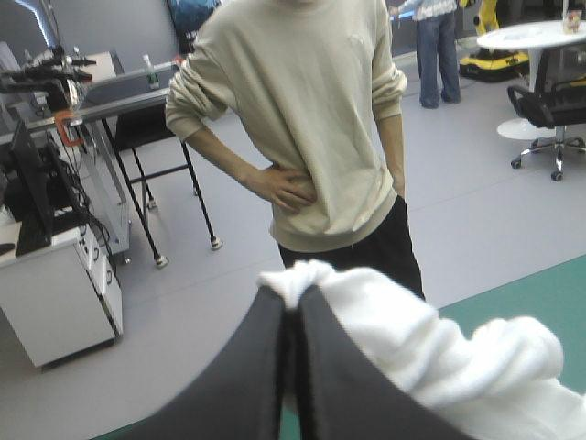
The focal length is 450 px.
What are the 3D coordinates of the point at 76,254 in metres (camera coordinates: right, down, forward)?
(-1.017, 0.272, 2.183)

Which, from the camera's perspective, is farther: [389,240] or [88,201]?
[88,201]

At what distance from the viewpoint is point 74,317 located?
230.0 centimetres

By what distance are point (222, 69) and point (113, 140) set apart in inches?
79.04

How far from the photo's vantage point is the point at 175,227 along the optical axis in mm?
3615

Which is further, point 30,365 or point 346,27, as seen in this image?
point 30,365

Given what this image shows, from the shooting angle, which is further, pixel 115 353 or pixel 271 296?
pixel 115 353

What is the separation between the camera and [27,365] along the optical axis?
248.5cm

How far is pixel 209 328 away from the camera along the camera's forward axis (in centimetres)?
247.9

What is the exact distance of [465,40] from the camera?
4.511 m

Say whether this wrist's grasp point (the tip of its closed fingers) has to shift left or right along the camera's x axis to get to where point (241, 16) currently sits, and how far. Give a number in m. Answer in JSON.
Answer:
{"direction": "left", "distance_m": 0.099}

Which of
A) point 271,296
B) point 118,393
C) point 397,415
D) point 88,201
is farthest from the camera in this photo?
point 88,201

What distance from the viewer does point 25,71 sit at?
2.349 meters

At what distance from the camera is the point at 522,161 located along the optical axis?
3299 millimetres

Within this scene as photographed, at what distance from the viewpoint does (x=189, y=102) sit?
1.024 metres

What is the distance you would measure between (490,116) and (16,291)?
154.43 inches

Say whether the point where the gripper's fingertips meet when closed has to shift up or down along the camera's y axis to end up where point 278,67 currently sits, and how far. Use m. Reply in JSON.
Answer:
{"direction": "up", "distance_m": 0.305}

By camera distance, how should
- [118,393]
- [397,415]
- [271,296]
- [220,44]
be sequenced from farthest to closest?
[118,393]
[220,44]
[271,296]
[397,415]

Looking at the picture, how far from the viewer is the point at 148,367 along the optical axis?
2.306 m

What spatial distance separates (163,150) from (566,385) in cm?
435.3

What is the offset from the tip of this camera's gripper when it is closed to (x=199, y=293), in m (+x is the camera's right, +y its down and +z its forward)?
(-0.553, 0.559, 2.658)

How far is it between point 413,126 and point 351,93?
355.4 centimetres

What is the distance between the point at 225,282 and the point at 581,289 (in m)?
2.206

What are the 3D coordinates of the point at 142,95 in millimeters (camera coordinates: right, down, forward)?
(-793, -549, 2457)

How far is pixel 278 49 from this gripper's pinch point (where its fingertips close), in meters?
0.890

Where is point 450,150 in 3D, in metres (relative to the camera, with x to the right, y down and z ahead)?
(1.317, -0.383, 3.726)

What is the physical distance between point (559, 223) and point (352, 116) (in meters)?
2.096
